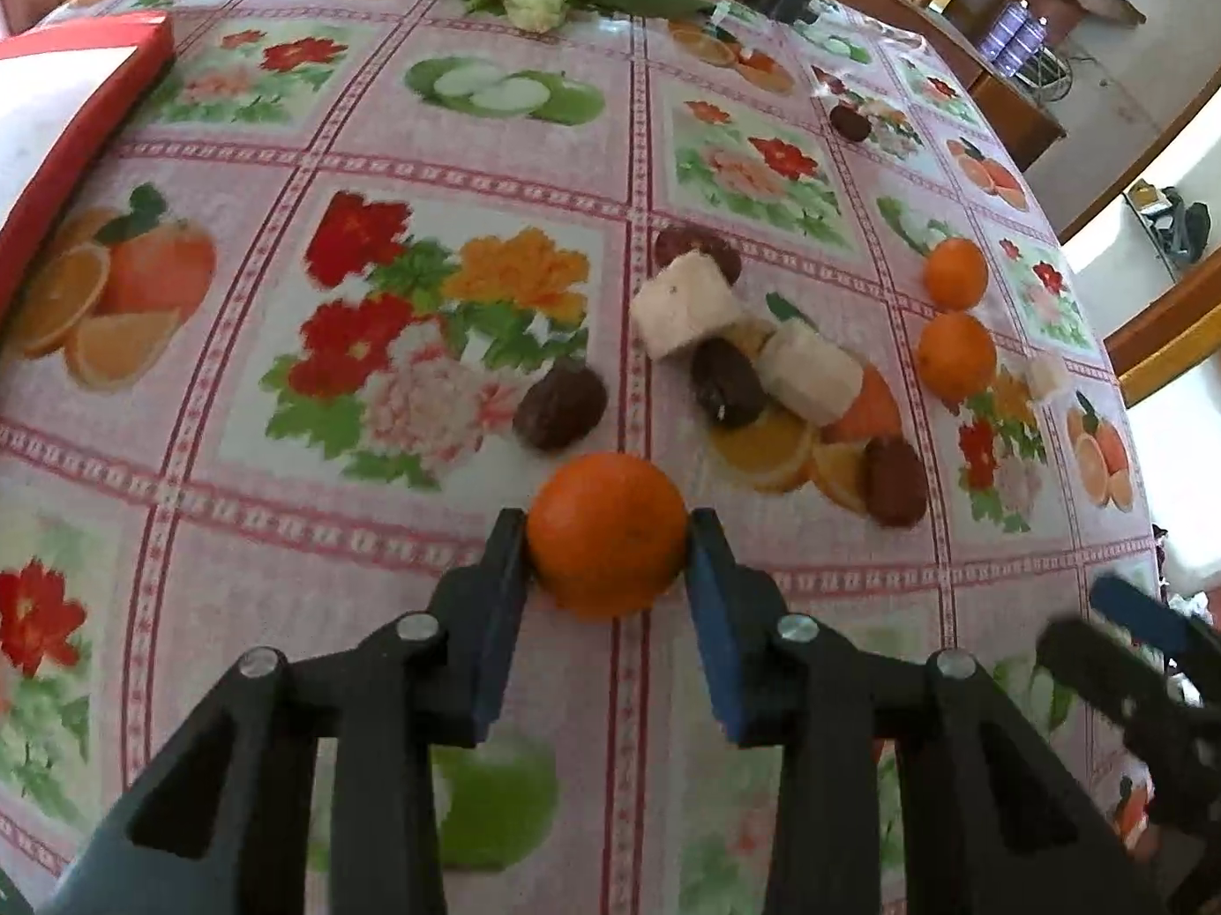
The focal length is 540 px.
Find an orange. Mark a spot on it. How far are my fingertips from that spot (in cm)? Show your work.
Where the fingertips would meet: pixel (603, 525), depth ~ 13.1 cm
Orange: pixel (604, 526), depth ~ 10.2 cm
Forward = object depth - fingertip depth = 10.2 - 13.1 = -2.9 cm
Right of the fingertips ~ 0.0 cm
Down from the fingertips ~ -0.7 cm
Distance = sqrt(forward**2 + right**2 + down**2) = sqrt((-2.9)**2 + 0.0**2 + (-0.7)**2) = 3.0 cm
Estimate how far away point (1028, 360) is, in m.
0.24
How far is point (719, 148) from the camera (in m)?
0.23
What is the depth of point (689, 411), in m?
0.16
